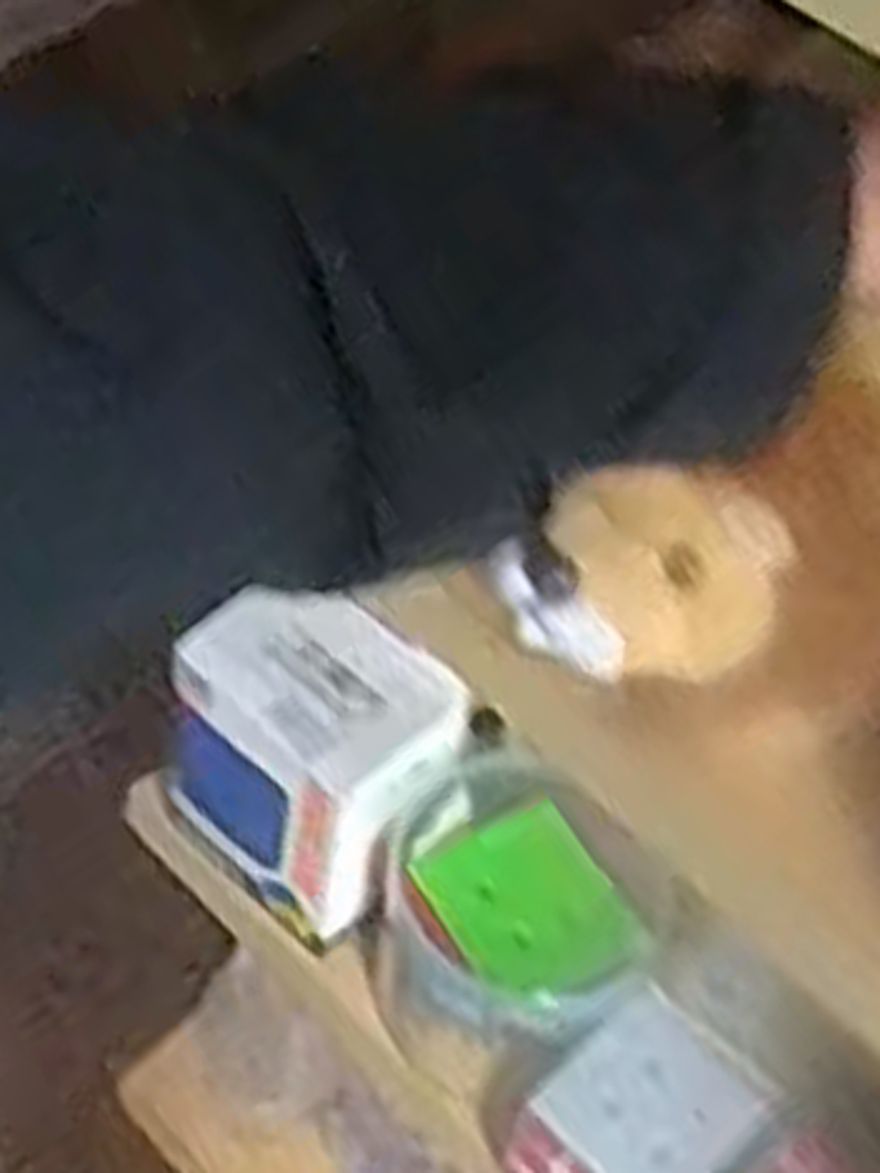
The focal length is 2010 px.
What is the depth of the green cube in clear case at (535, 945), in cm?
64.1
